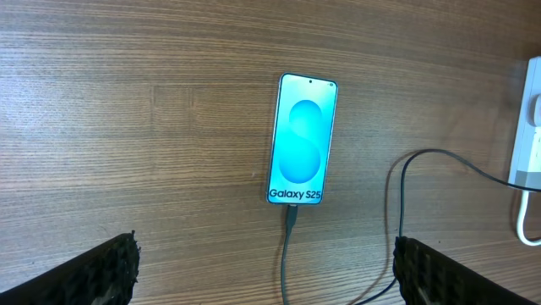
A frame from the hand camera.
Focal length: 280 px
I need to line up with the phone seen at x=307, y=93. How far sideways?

41 mm right

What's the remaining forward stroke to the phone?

235 mm

